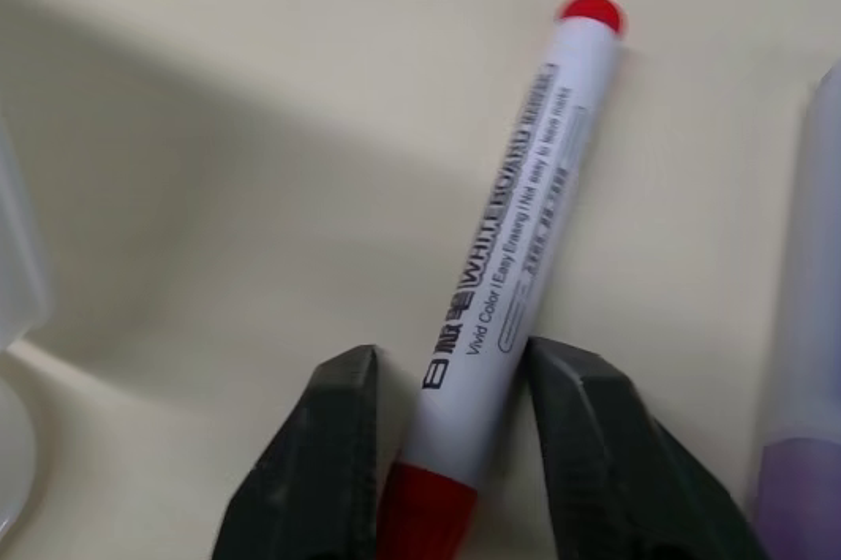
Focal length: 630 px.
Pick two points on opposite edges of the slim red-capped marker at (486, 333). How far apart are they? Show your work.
Actual size ≈ 1.3 cm
Opposite edges: (444, 320), (524, 346)
Size in pixels = √((524 − 444)² + (346 − 320)²) = 84 px
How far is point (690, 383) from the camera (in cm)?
10.5
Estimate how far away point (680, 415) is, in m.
0.103
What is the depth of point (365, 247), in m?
0.112
